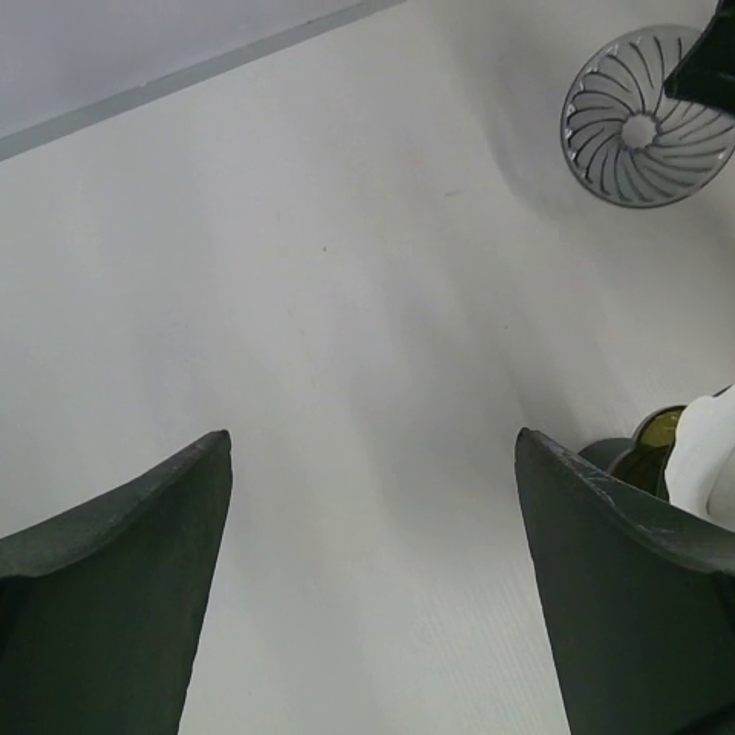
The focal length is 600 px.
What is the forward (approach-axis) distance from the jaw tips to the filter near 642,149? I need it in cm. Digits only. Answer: 31.2
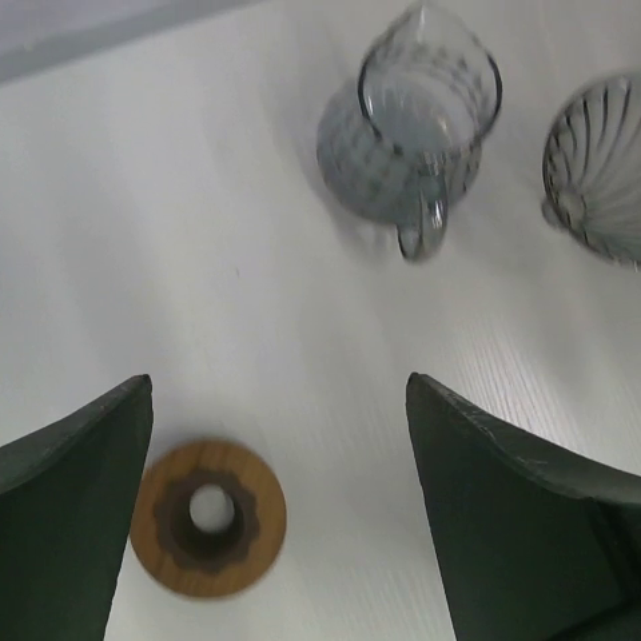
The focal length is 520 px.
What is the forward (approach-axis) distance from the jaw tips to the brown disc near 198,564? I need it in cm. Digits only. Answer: 1.0
